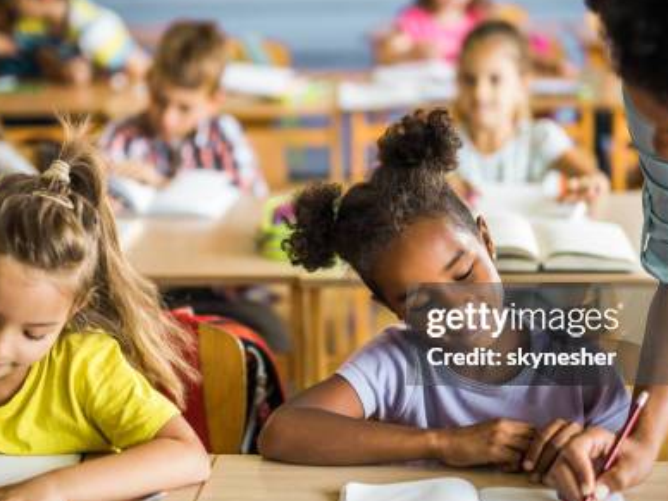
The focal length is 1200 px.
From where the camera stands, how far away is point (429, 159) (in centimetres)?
156

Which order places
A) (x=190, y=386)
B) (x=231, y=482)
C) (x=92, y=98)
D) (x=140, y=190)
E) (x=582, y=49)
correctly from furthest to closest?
(x=582, y=49)
(x=92, y=98)
(x=140, y=190)
(x=190, y=386)
(x=231, y=482)

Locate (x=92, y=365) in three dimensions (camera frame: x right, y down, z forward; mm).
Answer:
(-308, 147, 1527)

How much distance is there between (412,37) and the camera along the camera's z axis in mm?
4634

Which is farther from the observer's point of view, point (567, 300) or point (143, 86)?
point (143, 86)

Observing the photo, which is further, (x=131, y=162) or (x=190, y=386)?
(x=131, y=162)

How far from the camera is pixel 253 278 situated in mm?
2400

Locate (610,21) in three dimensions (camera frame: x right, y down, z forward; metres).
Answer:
(0.24, -0.20, 1.04)

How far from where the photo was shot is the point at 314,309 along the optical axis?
2492mm

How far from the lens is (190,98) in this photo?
323cm

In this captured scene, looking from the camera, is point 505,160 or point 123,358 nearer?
point 123,358

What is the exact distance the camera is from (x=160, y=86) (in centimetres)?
326

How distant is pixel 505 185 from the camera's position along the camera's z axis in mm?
2894

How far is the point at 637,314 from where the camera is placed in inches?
61.6

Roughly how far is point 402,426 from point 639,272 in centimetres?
101

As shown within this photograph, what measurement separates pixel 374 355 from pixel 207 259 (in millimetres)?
1001

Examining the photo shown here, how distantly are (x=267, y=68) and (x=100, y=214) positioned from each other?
2.94 metres

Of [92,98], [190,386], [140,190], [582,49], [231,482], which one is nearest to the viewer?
[231,482]

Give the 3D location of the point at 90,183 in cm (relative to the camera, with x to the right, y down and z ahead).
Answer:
(-32, -9, 158)

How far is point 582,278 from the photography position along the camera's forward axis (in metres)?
2.31

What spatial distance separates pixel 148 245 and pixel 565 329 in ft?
4.06

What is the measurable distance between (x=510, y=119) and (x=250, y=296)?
2.67 feet

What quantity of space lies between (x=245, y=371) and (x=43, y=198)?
0.46m
